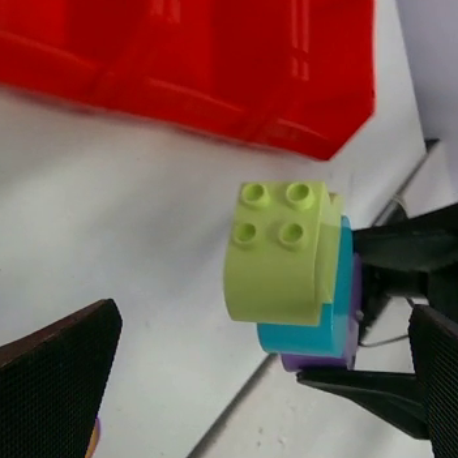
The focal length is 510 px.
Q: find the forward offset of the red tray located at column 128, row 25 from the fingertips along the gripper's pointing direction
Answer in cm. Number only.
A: 17.2
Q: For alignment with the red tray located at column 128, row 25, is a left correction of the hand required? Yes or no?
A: Yes
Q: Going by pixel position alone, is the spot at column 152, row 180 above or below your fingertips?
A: Above
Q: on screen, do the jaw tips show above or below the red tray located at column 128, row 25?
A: Below
